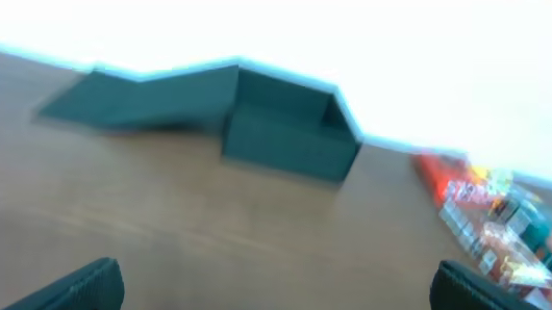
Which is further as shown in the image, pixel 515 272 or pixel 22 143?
pixel 515 272

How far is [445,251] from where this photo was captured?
1.501 feet

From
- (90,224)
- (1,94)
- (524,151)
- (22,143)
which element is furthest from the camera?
(524,151)

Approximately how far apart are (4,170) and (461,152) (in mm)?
789

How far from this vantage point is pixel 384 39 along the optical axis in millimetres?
603

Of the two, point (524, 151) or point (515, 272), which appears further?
point (524, 151)

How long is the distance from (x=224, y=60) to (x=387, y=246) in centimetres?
40.5

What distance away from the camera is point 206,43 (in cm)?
58.9

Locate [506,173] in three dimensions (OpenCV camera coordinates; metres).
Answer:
(0.528, 0.042, 0.769)

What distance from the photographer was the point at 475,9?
584 millimetres

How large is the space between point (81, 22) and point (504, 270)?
28.36 inches

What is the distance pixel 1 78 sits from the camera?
0.483 m

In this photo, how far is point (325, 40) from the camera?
0.598m

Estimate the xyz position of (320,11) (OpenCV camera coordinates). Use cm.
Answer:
(7.5, -24.2, 57.3)

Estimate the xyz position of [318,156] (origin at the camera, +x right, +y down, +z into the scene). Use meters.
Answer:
(0.058, 0.002, 0.464)

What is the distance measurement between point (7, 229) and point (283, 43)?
0.473m

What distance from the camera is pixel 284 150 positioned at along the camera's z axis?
457 millimetres

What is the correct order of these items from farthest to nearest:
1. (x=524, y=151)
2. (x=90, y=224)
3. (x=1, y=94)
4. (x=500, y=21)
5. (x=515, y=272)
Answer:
(x=524, y=151) > (x=500, y=21) > (x=1, y=94) > (x=515, y=272) > (x=90, y=224)

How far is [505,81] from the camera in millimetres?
657

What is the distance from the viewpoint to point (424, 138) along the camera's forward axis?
0.713m

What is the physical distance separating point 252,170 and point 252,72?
0.214m

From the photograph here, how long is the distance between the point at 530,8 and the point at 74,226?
0.761 metres
